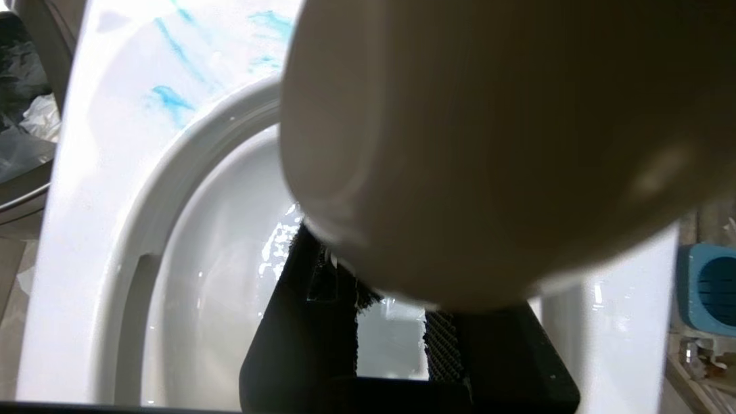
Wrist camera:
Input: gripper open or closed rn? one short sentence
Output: The gripper is open, with a gap between its black fingers.
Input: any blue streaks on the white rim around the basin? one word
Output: Yes
Input: Depth reading at the spot at (x=170, y=97) in cm? Round it. Write numbers in words.
Output: twenty-six centimetres
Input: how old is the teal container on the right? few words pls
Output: Can't tell from the photo.
Input: The spot at pixel (x=522, y=371) is how far from the camera in cm? Round it. Write numbers in words.
Output: eight centimetres
